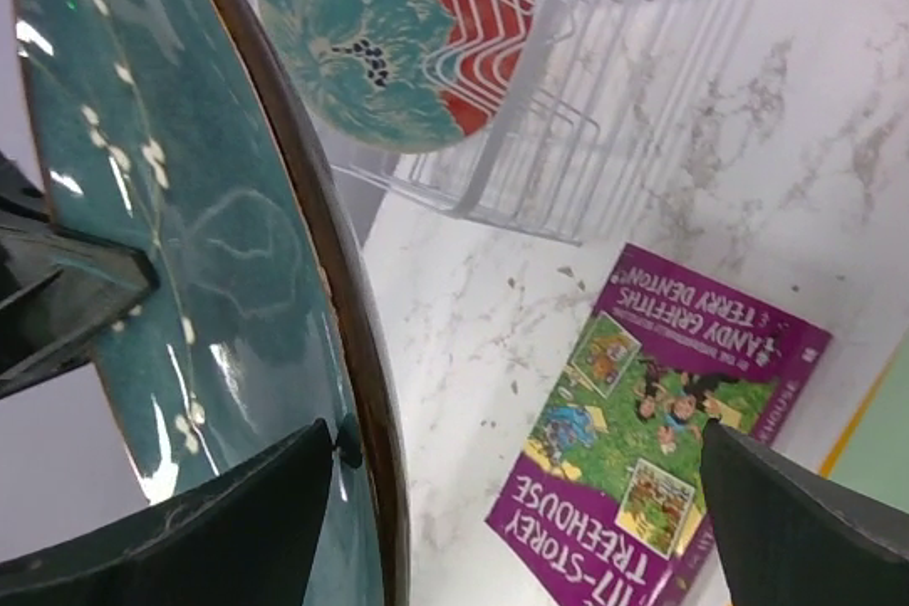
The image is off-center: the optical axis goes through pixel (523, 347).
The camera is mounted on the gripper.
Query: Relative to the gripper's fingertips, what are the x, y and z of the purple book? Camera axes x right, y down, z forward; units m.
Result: (0.043, 0.066, 0.210)
